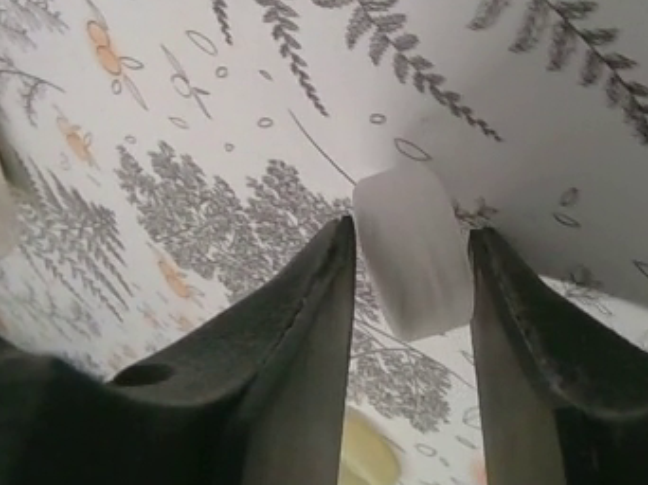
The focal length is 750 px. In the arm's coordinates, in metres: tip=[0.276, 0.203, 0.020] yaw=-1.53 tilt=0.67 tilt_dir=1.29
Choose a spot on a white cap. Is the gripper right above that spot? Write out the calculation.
White cap: pixel (414, 237)
Spot straight below the gripper: (411, 238)
Offset right in the image ≈ 0.003 m
Offset up in the image ≈ 0.006 m
Image right, in the arm's axes = (cos(yaw), sin(yaw)) = (cos(-1.53), sin(-1.53)) = (0.041, -0.999)
Image up, in the arm's axes = (-sin(yaw), cos(yaw)) = (0.999, 0.041)
Move = offset right × image right + offset up × image up = 0.003 × (0.041, -0.999) + 0.006 × (0.999, 0.041) = (0.006, -0.003) m
New position = tip + move = (0.276, 0.203) + (0.006, -0.003) = (0.282, 0.200) m
Distance to move = √(0.006² + (-0.003)²) = 0.007 m
Lined up (within 0.02 m)? 0.007 < 0.02, so yes
